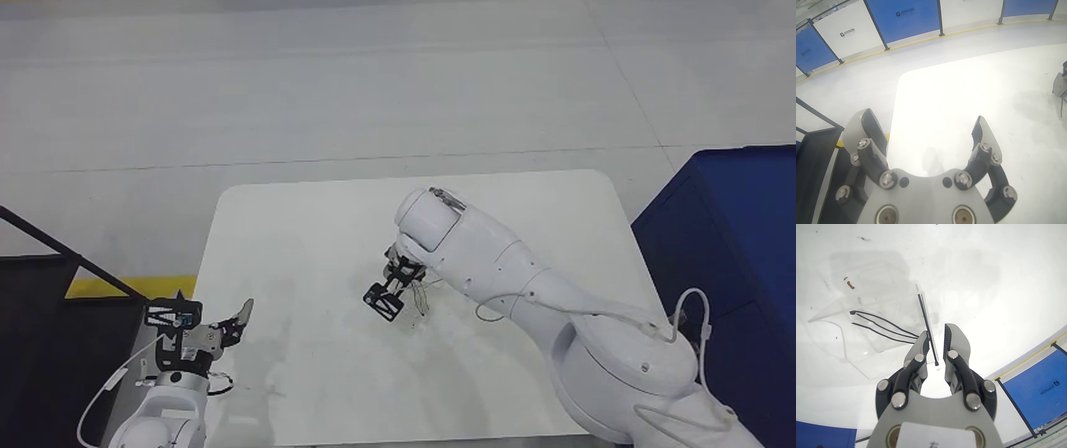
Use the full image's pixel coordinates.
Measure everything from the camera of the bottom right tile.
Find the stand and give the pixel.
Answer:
(828, 312)

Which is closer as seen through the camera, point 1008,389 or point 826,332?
point 826,332

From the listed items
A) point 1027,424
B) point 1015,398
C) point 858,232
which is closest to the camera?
point 858,232

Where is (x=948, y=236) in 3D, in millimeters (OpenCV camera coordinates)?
(15, -98, 96)

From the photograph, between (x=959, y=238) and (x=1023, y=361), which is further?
(x=1023, y=361)

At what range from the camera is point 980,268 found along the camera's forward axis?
11.8 cm

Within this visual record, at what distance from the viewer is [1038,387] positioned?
191.2cm

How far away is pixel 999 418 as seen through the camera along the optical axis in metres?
2.035

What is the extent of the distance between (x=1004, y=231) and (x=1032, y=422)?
119.41 inches

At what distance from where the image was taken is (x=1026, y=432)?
1644 millimetres

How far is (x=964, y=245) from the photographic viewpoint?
10.3 centimetres

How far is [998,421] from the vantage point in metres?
2.016

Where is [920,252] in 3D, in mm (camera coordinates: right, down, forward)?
(-13, -84, 101)

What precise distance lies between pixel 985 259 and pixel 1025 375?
3.077m

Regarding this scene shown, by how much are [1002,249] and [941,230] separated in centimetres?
7.3

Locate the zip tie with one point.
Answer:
(925, 319)

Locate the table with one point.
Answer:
(993, 317)

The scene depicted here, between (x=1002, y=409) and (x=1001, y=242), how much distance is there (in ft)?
10.008

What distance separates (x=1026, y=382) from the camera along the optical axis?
207.3 cm

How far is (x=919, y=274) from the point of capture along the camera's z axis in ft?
0.374
